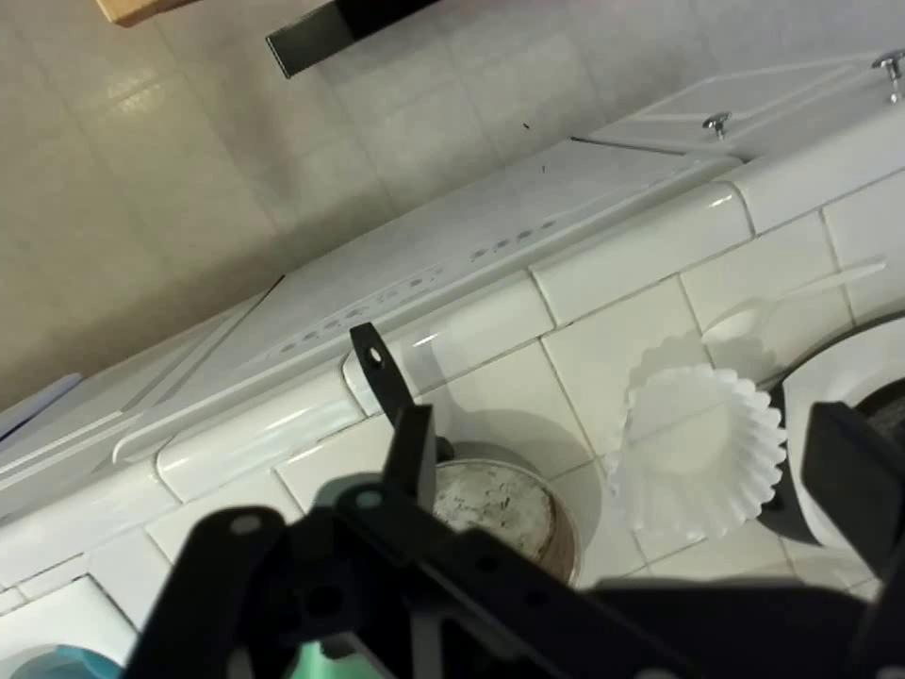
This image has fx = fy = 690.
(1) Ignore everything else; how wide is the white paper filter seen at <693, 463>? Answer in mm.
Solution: It's about 114 mm across.
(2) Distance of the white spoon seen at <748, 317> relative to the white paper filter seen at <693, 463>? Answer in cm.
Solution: I get 12.3 cm.
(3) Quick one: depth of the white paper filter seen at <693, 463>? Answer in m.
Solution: 0.545 m.
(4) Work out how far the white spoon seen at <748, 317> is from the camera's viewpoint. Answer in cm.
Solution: 51.3 cm.
